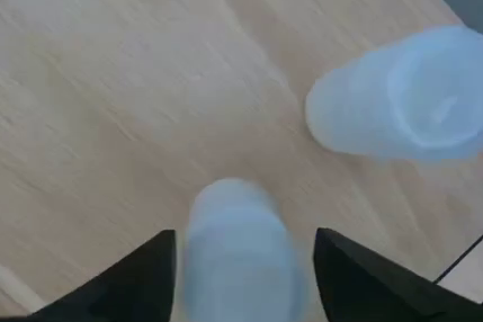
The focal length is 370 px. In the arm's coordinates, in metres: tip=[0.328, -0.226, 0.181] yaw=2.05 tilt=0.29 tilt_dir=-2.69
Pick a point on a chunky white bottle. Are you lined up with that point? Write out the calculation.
Chunky white bottle: at (243, 294)
Going straight down, the gripper lands at: (246, 246)
Gap right in the image: about -0.003 m
Gap up in the image: about -0.006 m
Image right, in the arm's axes = (cos(yaw), sin(yaw)) = (cos(2.05), sin(2.05)) = (-0.461, 0.887)
Image up, in the arm's axes = (-sin(yaw), cos(yaw)) = (-0.887, -0.461)
Move = gap right * image right + gap up * image up = -0.003 * (-0.461, 0.887) + (-0.006) * (-0.887, -0.461) = (0.007, 0.000) m
Goal = tip + move = (0.328, -0.226) + (0.007, 0.000) = (0.335, -0.226) m
Distance to move = sqrt(0.007^2 + 0.000^2) = 0.007 m
Lined up (within 0.02 m)? 0.007 < 0.02, so yes
